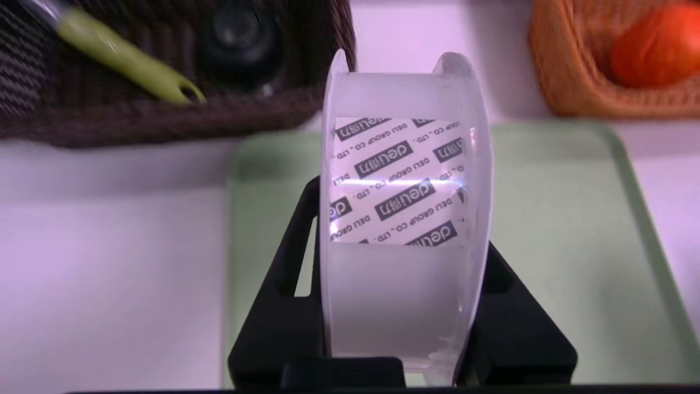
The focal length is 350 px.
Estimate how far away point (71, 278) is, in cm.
28.3
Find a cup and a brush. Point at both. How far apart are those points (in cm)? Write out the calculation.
Cup: pixel (237, 41), depth ≈ 29.2 cm
Brush: pixel (129, 63), depth ≈ 29.6 cm
Offset across the image ≈ 9.5 cm
Depth offset = 29.6 - 29.2 = 0.4 cm
Straight-line distance = √(offset across the image² + depth offset²) = √(9.5² + 0.4²) = 9.5 cm
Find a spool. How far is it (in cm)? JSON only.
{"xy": [399, 301], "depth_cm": 8.0}
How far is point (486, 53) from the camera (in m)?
0.387
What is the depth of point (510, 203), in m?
0.329
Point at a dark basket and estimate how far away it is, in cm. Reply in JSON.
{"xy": [164, 117], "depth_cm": 22.6}
